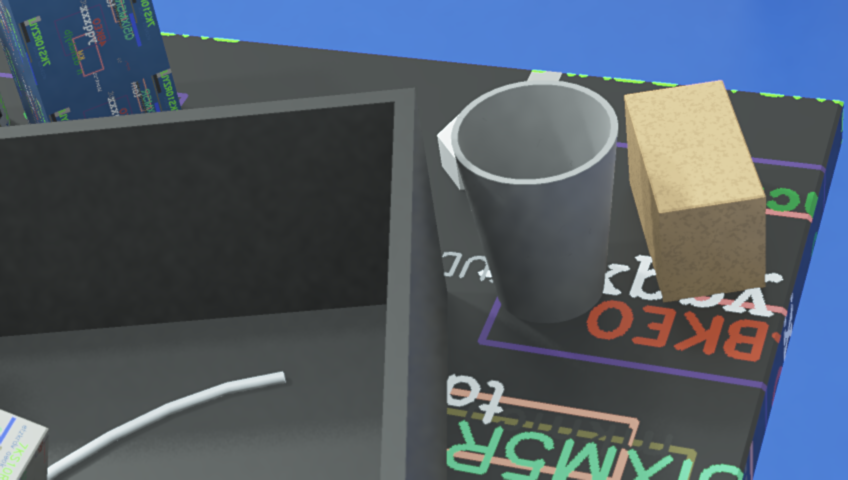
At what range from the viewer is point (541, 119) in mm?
797

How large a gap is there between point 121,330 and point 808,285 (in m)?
1.294

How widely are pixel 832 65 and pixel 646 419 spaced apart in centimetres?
162.7

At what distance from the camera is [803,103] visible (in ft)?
2.955

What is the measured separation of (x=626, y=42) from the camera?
7.823 ft

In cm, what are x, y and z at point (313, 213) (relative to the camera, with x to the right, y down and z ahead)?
(-5.0, -1.2, 78.5)

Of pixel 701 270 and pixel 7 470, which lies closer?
pixel 7 470

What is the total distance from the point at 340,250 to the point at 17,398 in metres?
0.164

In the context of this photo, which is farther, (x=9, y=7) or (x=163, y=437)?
(x=9, y=7)

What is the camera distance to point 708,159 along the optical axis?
2.590 feet

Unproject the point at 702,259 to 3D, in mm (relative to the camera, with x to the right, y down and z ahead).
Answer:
(125, 9, 788)

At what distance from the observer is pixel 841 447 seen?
180.5cm

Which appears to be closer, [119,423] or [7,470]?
[7,470]

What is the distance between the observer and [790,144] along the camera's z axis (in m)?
0.877

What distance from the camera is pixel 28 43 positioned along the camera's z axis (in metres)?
0.837

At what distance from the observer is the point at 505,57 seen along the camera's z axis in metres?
2.394

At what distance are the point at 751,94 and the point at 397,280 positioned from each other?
324 mm
